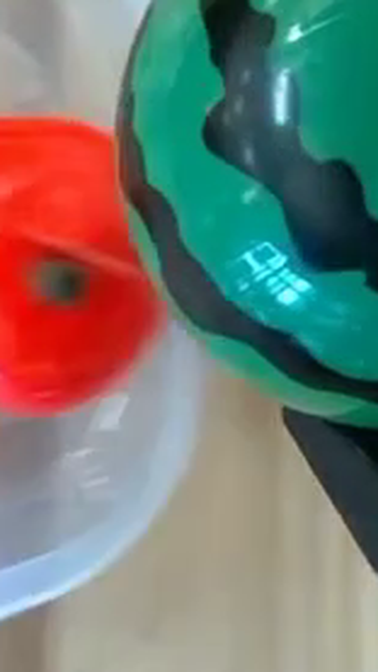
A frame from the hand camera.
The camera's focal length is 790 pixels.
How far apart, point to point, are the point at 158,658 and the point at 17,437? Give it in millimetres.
74 mm.

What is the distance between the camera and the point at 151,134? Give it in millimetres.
73 mm.

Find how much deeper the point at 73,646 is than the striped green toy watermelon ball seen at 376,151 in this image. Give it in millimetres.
154 mm.

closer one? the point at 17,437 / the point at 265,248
The point at 265,248.

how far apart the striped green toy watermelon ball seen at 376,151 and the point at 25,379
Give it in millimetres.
104 mm.

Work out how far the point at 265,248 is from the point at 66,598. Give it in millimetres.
169 mm.

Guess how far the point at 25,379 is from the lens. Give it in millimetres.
153 mm.

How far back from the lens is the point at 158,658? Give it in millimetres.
218 mm.

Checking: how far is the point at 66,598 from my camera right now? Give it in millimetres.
215 mm.

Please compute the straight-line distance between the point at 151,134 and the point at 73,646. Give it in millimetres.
177 mm.

